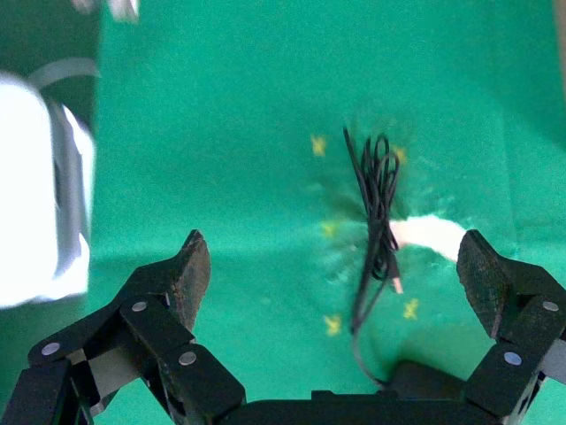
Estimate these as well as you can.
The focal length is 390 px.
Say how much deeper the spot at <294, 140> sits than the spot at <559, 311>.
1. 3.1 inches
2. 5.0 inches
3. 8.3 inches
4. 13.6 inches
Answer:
3
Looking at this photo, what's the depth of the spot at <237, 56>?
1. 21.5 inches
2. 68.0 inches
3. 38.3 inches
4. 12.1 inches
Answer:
4
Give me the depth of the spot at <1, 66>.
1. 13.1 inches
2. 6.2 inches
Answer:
1
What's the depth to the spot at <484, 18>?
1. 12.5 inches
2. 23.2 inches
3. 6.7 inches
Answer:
1
